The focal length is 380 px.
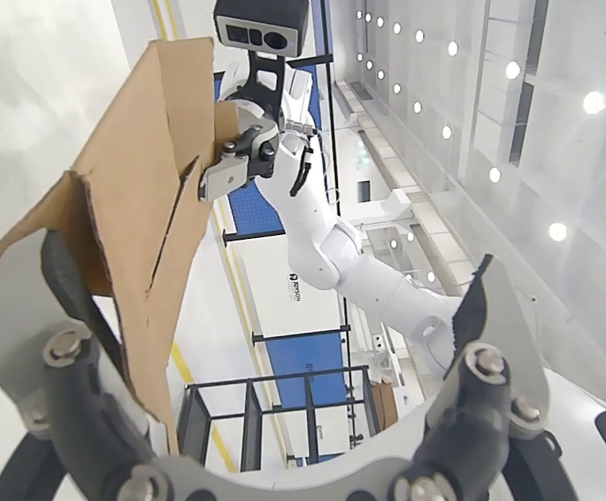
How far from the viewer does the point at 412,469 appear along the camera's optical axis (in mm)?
64

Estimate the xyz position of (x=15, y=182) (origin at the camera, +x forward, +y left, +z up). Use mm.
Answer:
(316, 253, 60)

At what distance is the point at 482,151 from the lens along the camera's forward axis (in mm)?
5404

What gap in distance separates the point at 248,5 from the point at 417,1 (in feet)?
23.474

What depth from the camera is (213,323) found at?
2987 millimetres

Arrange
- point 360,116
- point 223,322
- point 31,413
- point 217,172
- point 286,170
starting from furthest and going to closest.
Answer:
1. point 360,116
2. point 223,322
3. point 286,170
4. point 217,172
5. point 31,413

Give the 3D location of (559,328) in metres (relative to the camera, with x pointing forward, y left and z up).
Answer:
(4.491, -2.997, -0.910)

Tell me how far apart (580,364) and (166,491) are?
17.512 feet

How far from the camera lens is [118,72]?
1.777ft

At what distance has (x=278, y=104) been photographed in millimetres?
361

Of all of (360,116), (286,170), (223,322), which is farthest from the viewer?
(360,116)

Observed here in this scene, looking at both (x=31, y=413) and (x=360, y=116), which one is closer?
(x=31, y=413)

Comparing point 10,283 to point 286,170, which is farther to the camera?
point 286,170

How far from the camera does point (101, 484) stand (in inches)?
2.49

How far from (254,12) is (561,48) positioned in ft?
16.216

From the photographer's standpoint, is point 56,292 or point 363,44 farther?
point 363,44

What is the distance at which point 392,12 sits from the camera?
6375mm

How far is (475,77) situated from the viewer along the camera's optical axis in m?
5.168

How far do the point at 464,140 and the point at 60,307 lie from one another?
20.457 feet

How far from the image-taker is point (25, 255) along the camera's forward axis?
90 mm

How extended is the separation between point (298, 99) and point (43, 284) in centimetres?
36.1

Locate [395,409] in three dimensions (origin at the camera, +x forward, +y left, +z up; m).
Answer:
(2.013, -0.483, -0.825)
